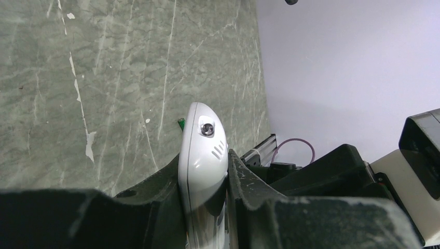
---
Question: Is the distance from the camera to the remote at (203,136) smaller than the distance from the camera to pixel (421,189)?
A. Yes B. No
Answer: A

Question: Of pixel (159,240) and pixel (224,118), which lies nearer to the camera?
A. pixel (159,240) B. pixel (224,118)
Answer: A

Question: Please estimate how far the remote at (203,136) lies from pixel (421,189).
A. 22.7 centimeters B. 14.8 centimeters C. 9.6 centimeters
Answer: B

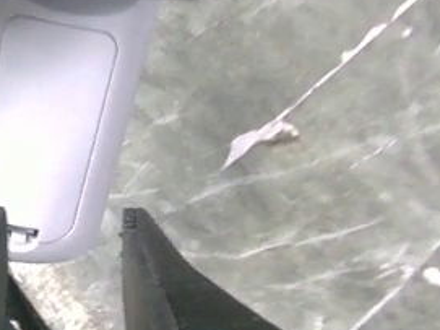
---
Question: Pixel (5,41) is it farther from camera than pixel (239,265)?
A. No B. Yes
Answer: A

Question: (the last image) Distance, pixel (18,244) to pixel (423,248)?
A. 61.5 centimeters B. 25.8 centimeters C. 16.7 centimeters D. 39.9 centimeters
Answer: C

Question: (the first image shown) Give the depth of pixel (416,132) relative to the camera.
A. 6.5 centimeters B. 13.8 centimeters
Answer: B

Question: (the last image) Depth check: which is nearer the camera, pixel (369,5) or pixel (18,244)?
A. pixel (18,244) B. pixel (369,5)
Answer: A

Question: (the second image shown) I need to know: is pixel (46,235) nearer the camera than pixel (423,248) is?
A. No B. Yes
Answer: B

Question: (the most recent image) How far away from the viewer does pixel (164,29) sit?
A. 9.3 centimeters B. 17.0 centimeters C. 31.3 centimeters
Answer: C

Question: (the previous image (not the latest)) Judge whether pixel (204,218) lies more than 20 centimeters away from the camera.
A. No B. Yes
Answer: A

